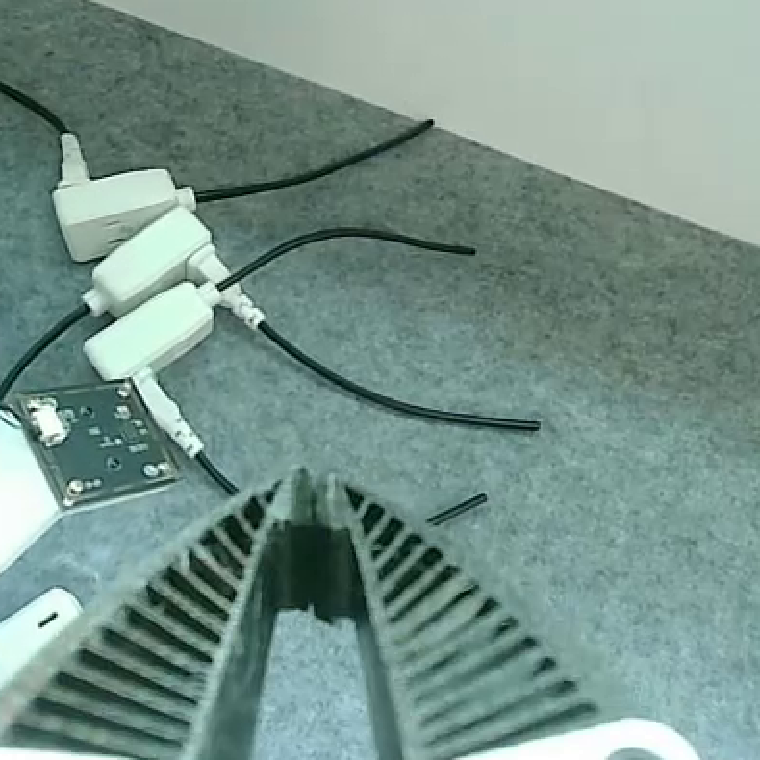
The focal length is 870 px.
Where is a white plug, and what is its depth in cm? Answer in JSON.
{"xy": [174, 322], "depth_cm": 33.6}
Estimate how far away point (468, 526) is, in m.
0.35
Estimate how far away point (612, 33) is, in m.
0.36
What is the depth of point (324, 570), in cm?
11.1
